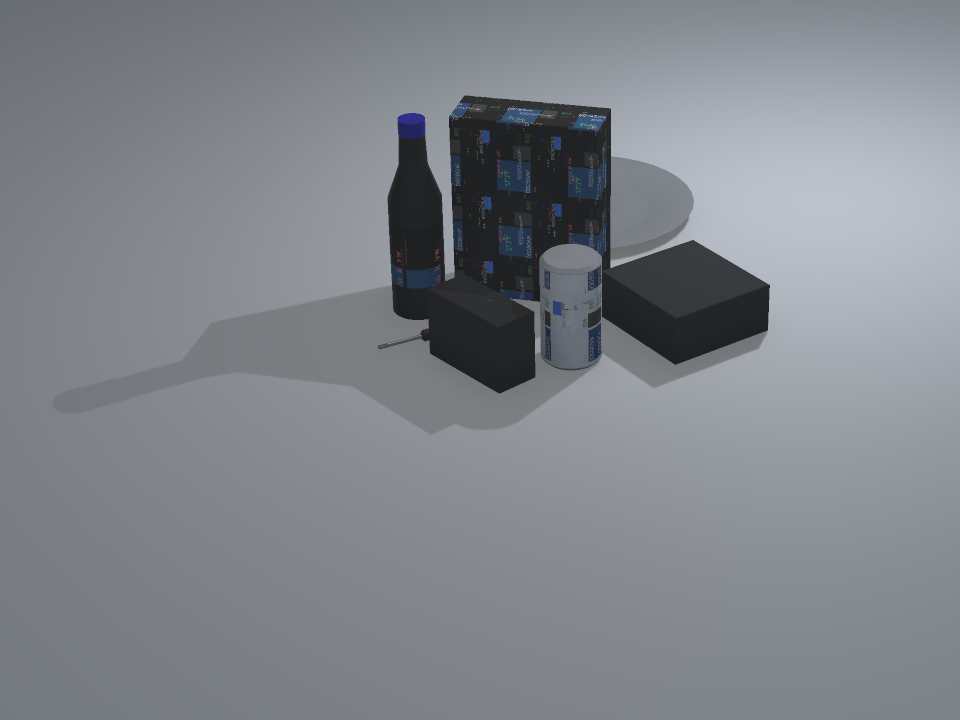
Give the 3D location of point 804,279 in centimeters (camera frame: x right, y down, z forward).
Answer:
(37.0, -9.2, 260.6)

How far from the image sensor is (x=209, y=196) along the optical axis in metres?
2.837

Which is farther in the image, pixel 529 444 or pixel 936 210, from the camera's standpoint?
pixel 936 210

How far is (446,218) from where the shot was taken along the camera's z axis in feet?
9.076

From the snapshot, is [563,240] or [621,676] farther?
[563,240]

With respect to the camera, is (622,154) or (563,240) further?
(622,154)

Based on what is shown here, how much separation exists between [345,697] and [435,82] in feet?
4.409

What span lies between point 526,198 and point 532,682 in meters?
0.705

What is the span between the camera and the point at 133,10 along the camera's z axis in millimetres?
3397

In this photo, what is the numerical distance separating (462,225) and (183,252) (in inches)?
14.38

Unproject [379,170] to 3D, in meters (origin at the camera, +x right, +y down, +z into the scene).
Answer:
(-0.127, -0.240, 2.890)

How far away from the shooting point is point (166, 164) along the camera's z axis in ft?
9.588

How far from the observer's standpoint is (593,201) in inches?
98.18

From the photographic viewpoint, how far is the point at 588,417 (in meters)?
2.357

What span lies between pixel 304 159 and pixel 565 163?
547mm

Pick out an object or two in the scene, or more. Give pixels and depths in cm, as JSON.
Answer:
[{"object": "bottle", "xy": [414, 223], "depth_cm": 248.7}]

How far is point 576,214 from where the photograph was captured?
98.73 inches

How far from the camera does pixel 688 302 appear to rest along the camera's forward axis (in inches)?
96.29
